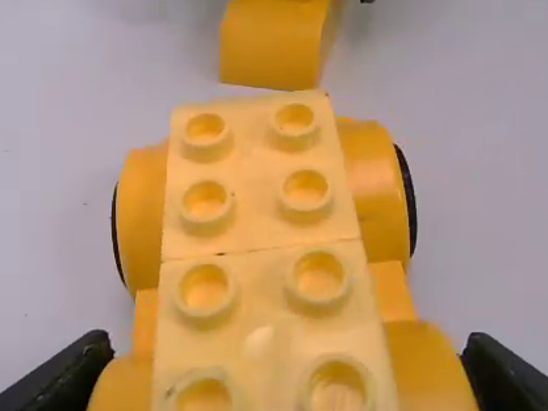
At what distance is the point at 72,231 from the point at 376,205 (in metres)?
0.082

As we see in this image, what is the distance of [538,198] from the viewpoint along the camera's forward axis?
0.428 feet

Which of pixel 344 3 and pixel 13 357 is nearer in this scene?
pixel 13 357

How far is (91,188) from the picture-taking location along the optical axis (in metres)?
0.143

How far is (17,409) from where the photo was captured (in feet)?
0.217

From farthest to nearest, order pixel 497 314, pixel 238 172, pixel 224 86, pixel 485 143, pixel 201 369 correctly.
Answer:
pixel 224 86 > pixel 485 143 > pixel 497 314 > pixel 238 172 > pixel 201 369

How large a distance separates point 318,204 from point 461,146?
7.9 centimetres

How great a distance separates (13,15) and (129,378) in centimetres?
18.4

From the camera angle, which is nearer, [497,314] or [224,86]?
[497,314]

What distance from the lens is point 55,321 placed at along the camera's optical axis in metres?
0.120

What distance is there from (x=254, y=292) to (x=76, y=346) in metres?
0.033

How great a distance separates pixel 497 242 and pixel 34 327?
0.362 feet

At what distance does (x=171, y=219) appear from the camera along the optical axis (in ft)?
0.275

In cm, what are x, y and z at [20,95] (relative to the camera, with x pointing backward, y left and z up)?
(-17.1, 8.5, 3.7)

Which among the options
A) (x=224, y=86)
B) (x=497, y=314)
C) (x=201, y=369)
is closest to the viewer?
(x=201, y=369)

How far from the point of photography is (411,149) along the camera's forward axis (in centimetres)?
14.4

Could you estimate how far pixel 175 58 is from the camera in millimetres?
177

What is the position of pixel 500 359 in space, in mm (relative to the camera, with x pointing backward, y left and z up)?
(-80, -35, -24)

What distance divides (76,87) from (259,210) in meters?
0.116

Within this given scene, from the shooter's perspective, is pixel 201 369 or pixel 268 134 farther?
pixel 268 134

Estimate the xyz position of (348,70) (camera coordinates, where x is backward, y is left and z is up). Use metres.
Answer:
(-0.167, -0.025, 0.045)

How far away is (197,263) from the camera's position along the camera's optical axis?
77 mm

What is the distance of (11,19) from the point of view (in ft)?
0.660
